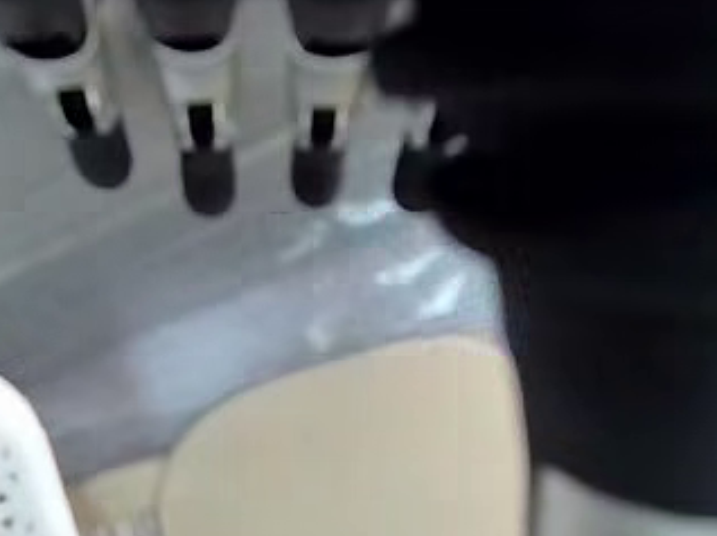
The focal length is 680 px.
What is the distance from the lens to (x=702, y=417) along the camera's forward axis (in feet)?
0.189

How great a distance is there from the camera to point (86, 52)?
0.355ft

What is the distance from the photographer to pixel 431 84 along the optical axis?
0.188 ft

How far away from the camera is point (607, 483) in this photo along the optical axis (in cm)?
6.7

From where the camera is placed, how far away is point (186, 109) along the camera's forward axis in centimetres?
13.6

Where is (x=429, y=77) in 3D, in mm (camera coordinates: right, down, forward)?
(5, -15, 57)

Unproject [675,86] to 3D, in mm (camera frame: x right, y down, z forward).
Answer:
(19, -11, 47)

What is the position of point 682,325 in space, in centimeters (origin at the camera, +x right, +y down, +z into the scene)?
(2.4, 0.4, 5.5)

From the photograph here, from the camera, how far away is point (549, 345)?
0.211 ft

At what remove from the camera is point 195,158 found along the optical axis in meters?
0.153

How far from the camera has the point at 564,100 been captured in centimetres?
5.1

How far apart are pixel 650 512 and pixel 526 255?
0.025 m

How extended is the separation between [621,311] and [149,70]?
11.4 centimetres

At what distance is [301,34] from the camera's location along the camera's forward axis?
112 millimetres
